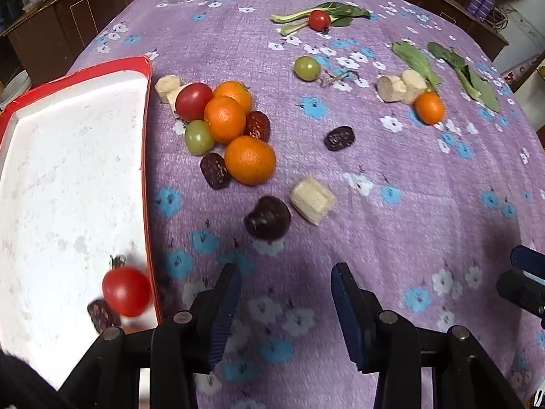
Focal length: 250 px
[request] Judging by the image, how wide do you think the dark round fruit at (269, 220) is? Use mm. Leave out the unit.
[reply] 26
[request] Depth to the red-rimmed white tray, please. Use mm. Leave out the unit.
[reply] 169
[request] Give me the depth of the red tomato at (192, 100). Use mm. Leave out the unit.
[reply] 168
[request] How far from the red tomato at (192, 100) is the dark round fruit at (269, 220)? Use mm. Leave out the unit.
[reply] 106
